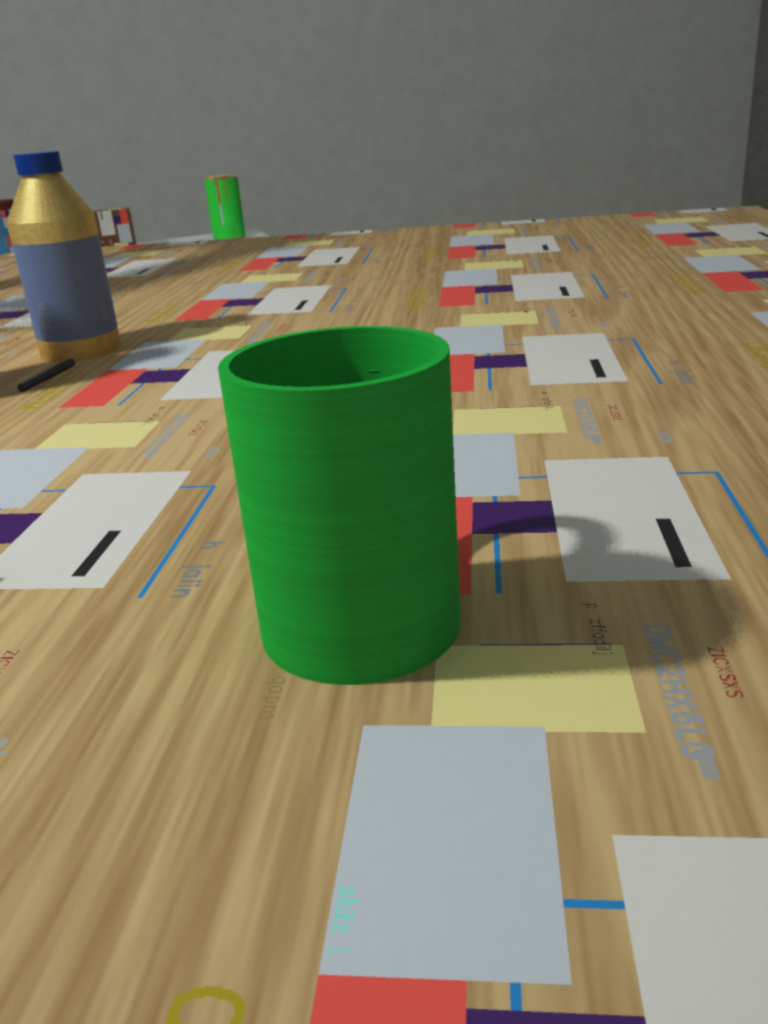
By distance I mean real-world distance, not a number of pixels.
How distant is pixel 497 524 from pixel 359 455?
0.13 metres

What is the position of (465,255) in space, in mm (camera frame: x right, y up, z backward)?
(86, 272, -913)

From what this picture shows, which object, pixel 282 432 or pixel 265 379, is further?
pixel 265 379

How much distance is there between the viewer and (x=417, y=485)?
236 millimetres

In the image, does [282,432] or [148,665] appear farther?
[148,665]

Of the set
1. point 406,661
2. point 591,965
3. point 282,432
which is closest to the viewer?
point 591,965

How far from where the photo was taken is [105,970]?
0.18m

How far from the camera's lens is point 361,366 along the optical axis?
277mm

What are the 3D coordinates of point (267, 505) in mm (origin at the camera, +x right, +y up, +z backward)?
(-32, 2, -238)

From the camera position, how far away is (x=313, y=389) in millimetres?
217

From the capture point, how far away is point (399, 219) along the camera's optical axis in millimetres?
4037

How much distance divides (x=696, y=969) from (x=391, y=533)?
0.12m

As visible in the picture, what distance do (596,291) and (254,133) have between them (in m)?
3.39

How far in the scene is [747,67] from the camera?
4.32 meters

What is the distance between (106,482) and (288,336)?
18.2 centimetres

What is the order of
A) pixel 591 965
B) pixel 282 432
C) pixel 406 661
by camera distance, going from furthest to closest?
pixel 406 661 > pixel 282 432 > pixel 591 965

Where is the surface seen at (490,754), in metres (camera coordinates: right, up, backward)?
(0.028, -0.063, -0.225)

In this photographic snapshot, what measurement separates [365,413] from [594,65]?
14.681 ft

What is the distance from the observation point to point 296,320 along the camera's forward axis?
0.69m

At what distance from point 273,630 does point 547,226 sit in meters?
0.92

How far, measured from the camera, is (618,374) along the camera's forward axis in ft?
1.66

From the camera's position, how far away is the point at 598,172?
4.27 m
